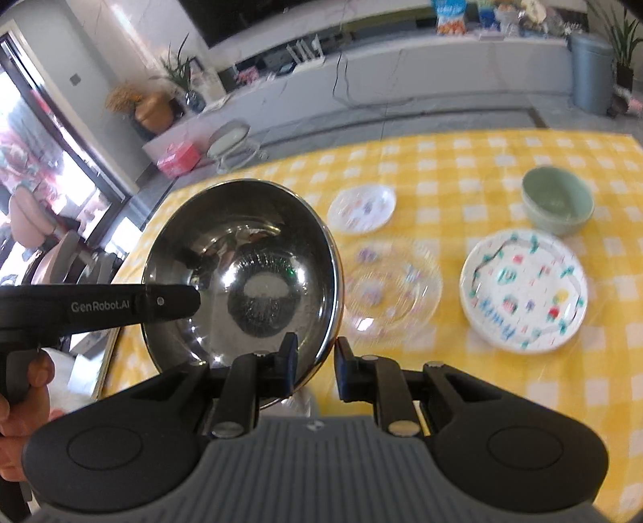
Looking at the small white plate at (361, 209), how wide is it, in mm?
96 mm
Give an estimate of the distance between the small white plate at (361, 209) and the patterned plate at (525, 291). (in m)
0.244 m
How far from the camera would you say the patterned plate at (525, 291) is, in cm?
25.3 cm
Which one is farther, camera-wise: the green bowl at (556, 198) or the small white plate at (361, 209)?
the small white plate
